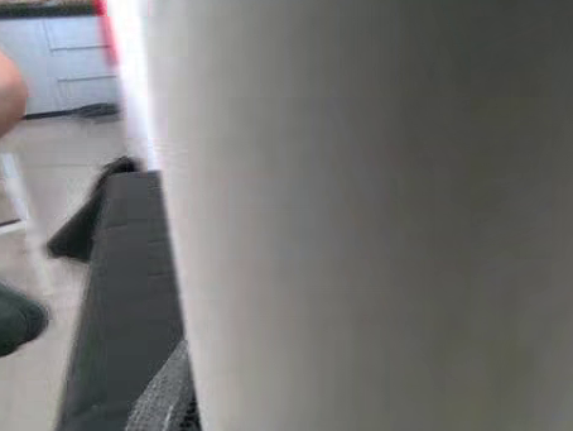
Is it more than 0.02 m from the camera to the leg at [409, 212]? yes
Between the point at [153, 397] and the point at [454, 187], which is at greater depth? the point at [153, 397]
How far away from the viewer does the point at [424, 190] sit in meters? approximately 0.042 m
